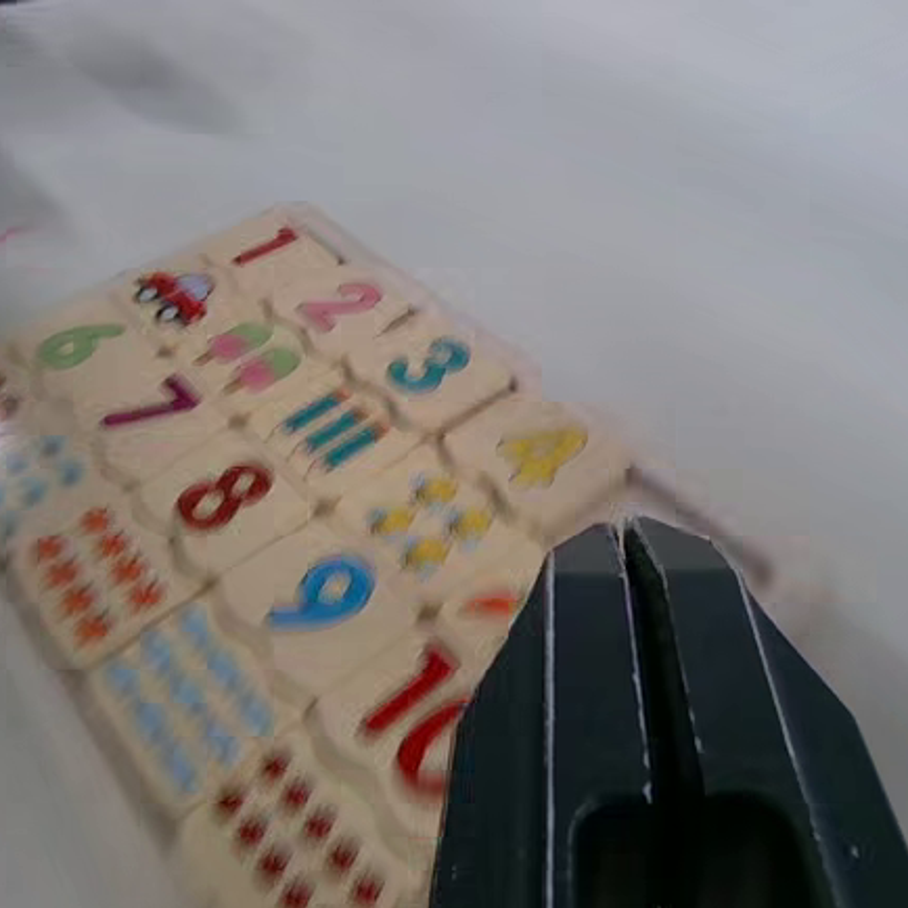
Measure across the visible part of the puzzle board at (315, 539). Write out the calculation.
Actual span ~ 12.4 cm
Endpoints: (100, 750), (507, 352)
Span in the image = sqrt((507 - 100)**2 + (750 - 352)**2) = 569 px
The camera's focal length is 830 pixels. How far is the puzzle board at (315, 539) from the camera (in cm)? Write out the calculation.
Distance = focal length * actual span / span in the image = 830 * 12.4 / 569 = 18.1 cm
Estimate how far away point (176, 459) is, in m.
0.184
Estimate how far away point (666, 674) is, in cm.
6.9
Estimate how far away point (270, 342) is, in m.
0.208
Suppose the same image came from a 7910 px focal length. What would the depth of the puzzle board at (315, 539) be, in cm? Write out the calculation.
Distance = focal length * actual span / span in the image = 7910 * 12.4 / 569 = 172.4 cm
